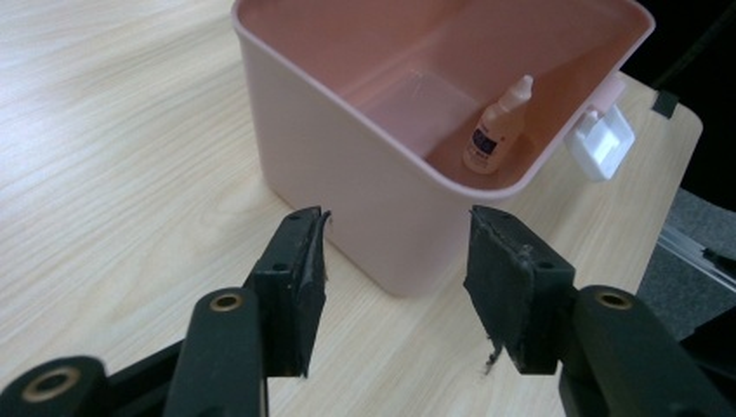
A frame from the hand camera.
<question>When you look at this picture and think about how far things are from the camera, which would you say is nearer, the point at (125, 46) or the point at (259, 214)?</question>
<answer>The point at (259, 214) is in front.</answer>
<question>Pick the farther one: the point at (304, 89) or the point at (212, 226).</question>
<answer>The more distant is the point at (212, 226).</answer>
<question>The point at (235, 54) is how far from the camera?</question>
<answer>Depth: 34.9 centimetres.</answer>
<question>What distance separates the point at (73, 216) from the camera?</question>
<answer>Somewhere near 24.1 centimetres.</answer>
